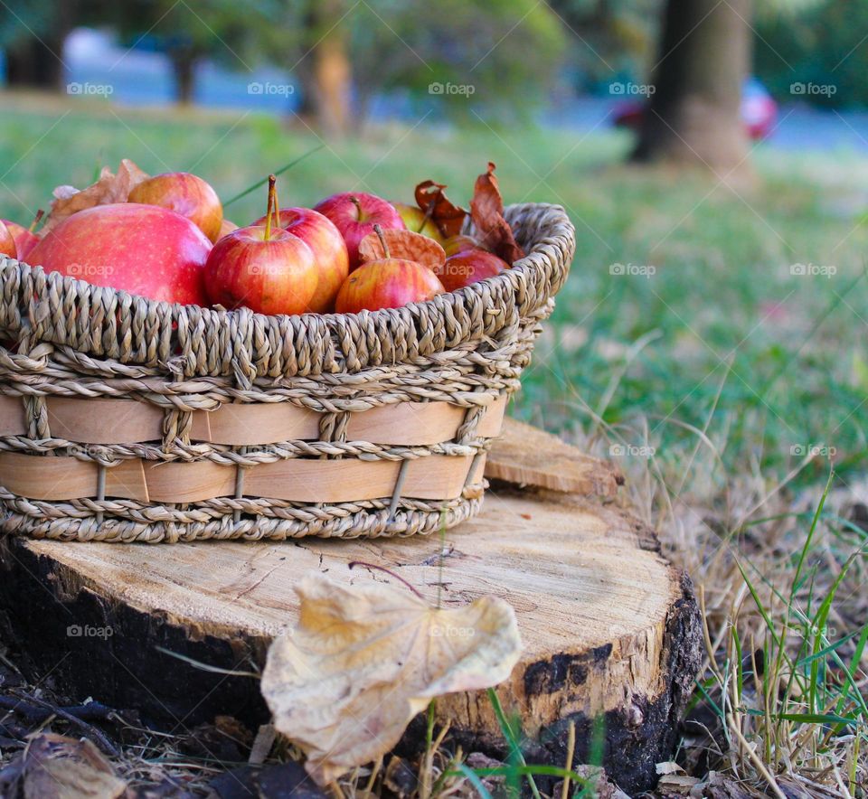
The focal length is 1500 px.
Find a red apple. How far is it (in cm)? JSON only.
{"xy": [128, 251], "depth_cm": 68.6}
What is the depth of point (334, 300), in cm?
72.6
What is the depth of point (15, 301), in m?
0.623
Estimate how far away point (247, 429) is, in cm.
65.6
